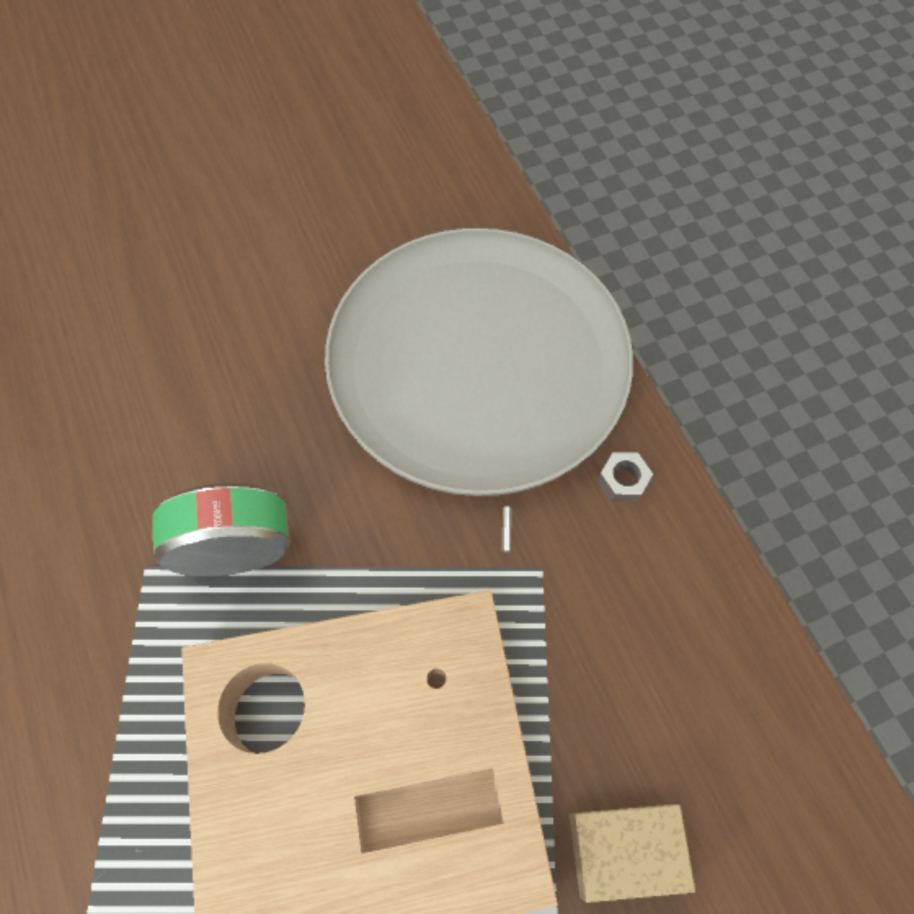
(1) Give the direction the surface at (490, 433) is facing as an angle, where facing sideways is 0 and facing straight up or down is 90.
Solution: 90 deg
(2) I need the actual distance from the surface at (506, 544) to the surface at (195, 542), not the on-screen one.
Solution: 8.2 inches
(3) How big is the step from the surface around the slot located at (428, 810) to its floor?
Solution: 0.8 inches
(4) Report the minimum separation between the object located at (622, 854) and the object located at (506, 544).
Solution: 6.7 inches
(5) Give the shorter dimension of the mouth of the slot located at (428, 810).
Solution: 1.2 inches
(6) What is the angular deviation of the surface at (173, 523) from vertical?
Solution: 62 deg
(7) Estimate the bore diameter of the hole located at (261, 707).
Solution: 2.1 inches
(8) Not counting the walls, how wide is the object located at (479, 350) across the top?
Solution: 9.0 inches
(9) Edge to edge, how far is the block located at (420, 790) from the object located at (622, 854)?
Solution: 0.7 inches
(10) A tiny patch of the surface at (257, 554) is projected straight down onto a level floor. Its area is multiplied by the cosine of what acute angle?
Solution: 90 deg
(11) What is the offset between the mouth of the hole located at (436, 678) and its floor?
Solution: 0.8 inches
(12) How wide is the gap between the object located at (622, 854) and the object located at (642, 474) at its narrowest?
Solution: 7.9 inches
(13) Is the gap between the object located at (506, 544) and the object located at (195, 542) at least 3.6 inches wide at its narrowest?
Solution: yes
